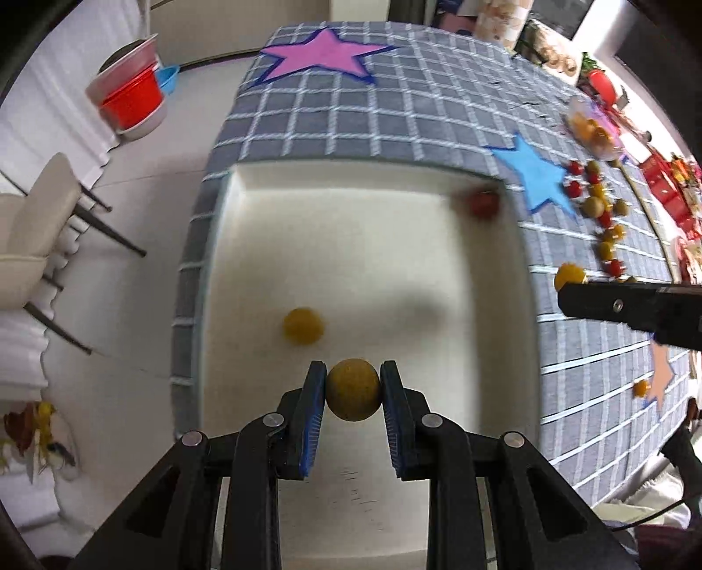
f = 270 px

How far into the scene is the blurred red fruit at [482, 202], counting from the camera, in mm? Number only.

187

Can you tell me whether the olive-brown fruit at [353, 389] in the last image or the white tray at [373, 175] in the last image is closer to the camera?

olive-brown fruit

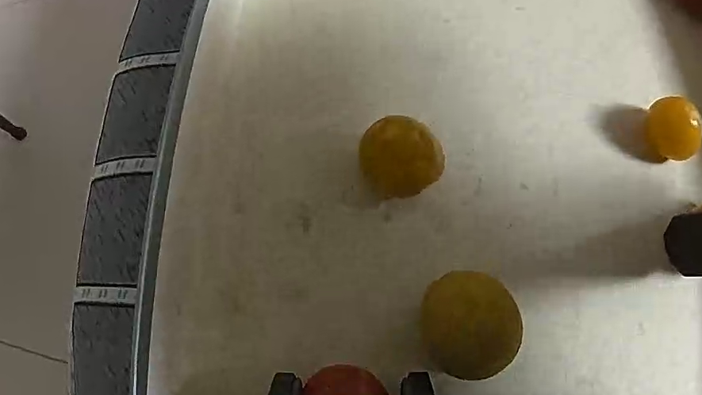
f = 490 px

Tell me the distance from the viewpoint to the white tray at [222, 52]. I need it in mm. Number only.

139

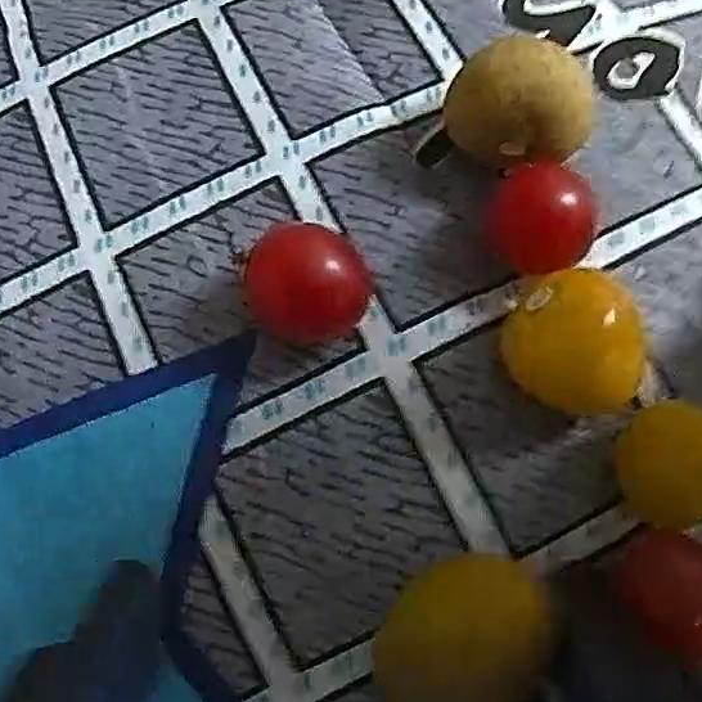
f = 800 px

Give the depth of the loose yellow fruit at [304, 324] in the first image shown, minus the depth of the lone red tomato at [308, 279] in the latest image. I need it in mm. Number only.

28

